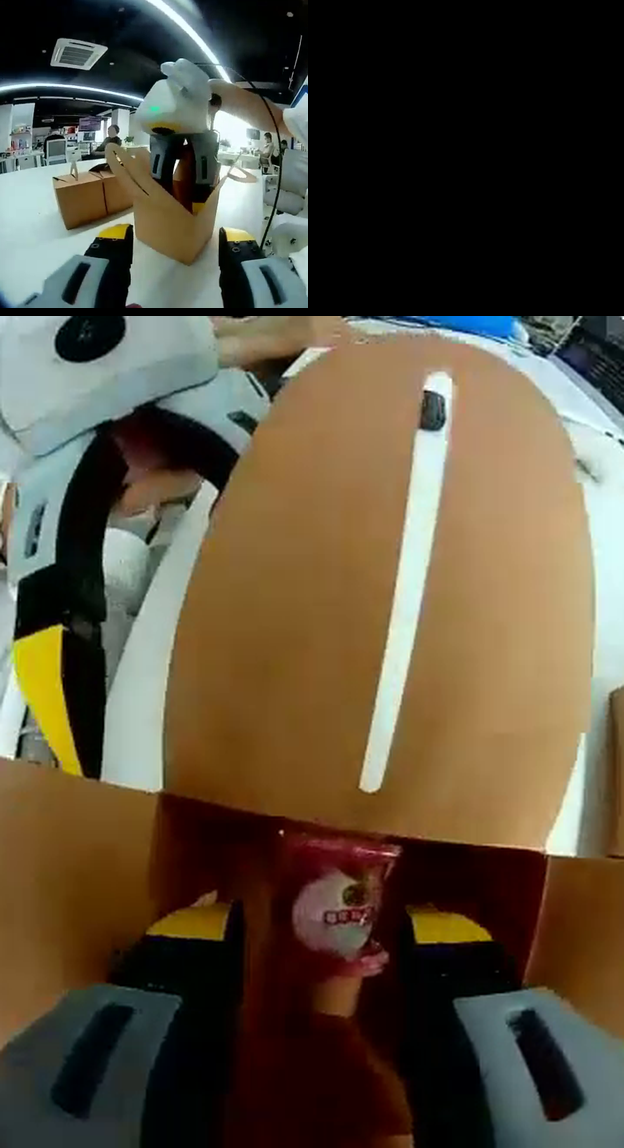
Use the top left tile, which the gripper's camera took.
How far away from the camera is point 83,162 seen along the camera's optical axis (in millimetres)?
930

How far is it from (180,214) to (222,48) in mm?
2877

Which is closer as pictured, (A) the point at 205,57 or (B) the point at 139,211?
(B) the point at 139,211

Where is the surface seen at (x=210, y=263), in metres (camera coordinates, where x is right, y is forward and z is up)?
(0.068, 0.128, -0.144)

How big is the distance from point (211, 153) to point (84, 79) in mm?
3857

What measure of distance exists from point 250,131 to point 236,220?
4.351 m

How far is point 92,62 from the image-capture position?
78.78 inches

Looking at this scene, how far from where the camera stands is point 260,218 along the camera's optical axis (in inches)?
8.23

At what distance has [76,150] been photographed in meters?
2.834

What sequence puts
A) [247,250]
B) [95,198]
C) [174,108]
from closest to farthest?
[247,250], [174,108], [95,198]

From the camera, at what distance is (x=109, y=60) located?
2323mm

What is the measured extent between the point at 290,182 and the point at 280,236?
147.2 centimetres

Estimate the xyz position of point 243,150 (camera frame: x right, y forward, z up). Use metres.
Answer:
(1.631, 2.156, 0.096)

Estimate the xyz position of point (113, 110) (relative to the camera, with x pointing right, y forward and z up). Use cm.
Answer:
(-181.8, 582.3, 193.0)

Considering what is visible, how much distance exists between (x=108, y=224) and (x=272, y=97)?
4.967m

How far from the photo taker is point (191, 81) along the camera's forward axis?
0.349ft

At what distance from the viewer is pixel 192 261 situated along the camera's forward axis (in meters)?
0.134

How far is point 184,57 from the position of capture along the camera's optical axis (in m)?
2.367

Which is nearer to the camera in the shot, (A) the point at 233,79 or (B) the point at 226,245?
(B) the point at 226,245

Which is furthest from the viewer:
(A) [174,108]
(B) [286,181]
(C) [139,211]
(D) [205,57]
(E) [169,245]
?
(D) [205,57]

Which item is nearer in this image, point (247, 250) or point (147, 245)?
point (247, 250)

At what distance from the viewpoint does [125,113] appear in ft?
19.573

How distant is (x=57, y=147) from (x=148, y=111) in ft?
8.790
